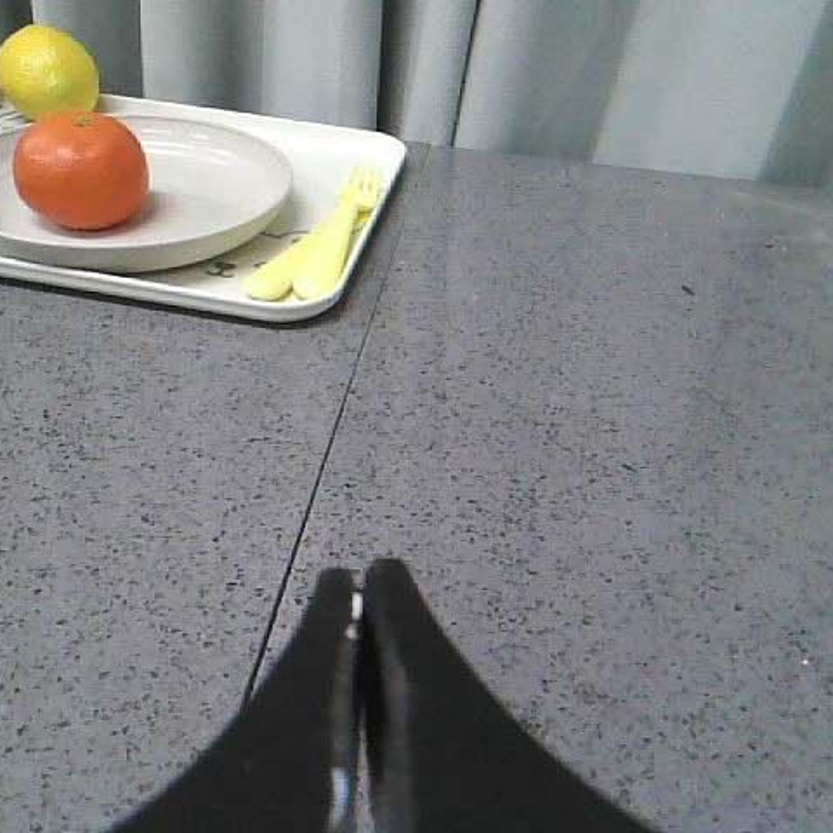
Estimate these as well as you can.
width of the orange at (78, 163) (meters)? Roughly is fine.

approximately 0.07 m

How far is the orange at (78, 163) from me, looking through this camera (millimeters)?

approximately 453 mm

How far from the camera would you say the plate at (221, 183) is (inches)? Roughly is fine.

approximately 22 in

